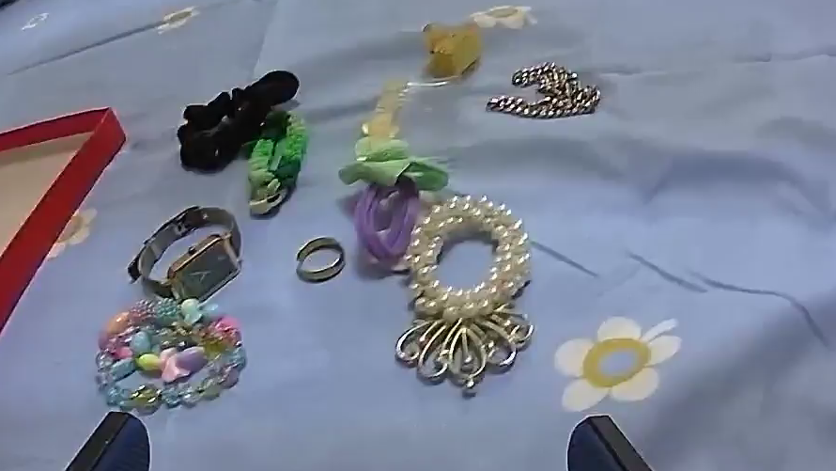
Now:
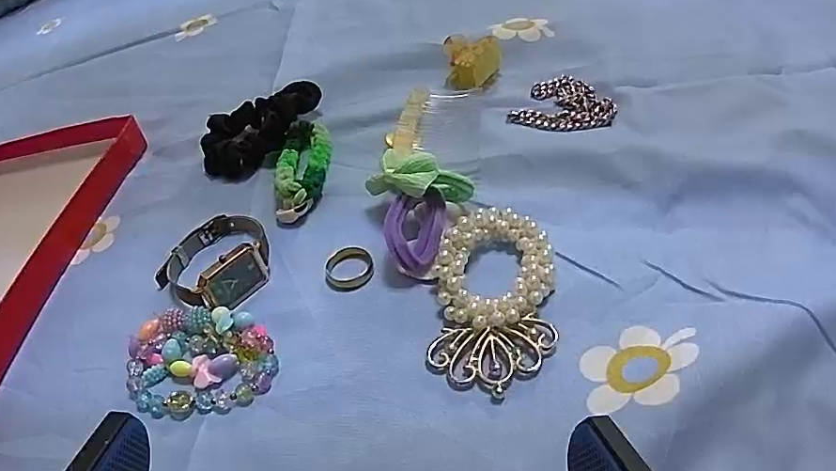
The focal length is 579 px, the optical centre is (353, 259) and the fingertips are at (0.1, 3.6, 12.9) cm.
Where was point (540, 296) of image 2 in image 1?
[514, 287]
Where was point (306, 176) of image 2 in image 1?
[281, 166]
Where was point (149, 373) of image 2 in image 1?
[118, 367]
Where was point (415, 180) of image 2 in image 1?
[387, 169]
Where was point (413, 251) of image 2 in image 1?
[385, 241]
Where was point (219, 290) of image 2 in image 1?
[189, 282]
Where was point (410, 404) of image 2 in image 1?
[379, 398]
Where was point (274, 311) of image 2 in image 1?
[244, 304]
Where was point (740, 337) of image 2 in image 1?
[723, 329]
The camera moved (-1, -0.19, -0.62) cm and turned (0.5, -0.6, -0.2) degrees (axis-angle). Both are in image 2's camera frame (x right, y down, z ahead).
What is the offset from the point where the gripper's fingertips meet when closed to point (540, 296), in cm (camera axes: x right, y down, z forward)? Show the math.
Match in image 1: (514, 287)
Lens distortion: too large to triangulate
Depth by eye ≈ 23.0 cm
Right of the camera ≈ 7.7 cm
Down from the camera ≈ 1.5 cm
From the fingertips = (right, down, depth) - fingertips = (7.7, 1.5, 23.0) - (0.1, 3.6, 12.9) = (7.6, -2.1, 10.1) cm
Between the fingers? no
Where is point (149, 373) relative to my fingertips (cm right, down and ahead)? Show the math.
Match in image 1: (118, 367)
Lens distortion: too large to triangulate
Depth by eye ≈ 25.4 cm
Right of the camera ≈ -9.5 cm
Down from the camera ≈ 5.3 cm
From the fingertips = (right, down, depth) - fingertips = (-9.5, 5.3, 25.4) - (0.1, 3.6, 12.9) = (-9.6, 1.7, 12.5) cm
Between the fingers? no
